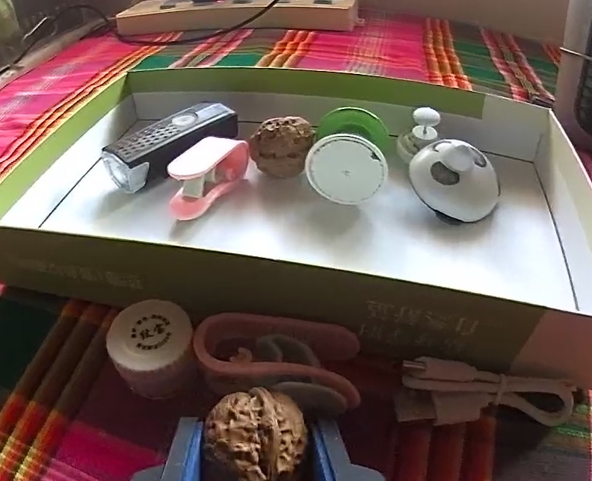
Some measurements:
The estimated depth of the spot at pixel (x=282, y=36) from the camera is 39 centimetres.
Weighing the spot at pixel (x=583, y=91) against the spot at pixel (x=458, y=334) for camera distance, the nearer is the spot at pixel (x=458, y=334).
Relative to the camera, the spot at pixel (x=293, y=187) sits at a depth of 21 centimetres.
